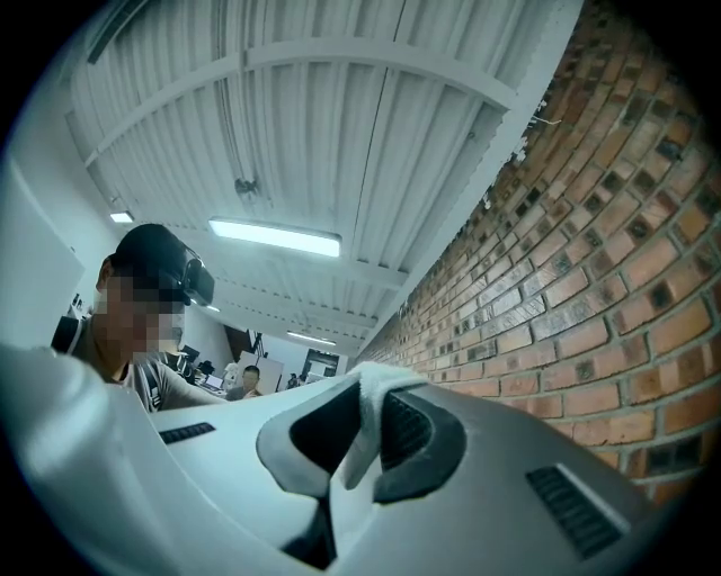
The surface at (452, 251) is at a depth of 0.83m.
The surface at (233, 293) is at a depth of 2.94m.
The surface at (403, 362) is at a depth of 1.09m.
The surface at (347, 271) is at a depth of 1.74m.
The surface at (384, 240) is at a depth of 1.49m.
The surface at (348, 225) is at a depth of 1.41m.
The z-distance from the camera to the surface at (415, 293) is 1.24m.
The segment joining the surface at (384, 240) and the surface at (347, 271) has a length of 0.51m.
